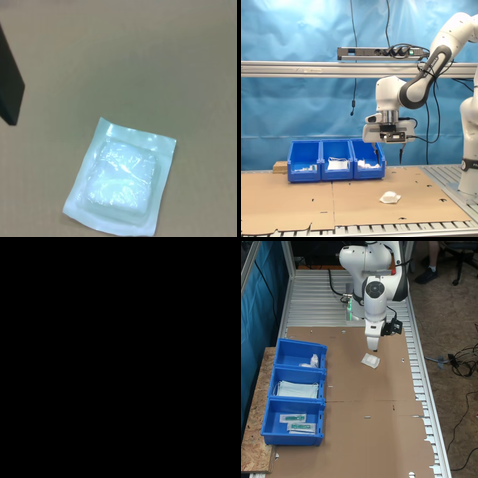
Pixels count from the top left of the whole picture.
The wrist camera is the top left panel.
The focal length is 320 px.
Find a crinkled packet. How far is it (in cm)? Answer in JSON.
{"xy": [121, 179], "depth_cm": 23.4}
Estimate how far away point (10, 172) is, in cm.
25.9
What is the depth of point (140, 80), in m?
0.31
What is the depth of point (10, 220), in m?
0.24
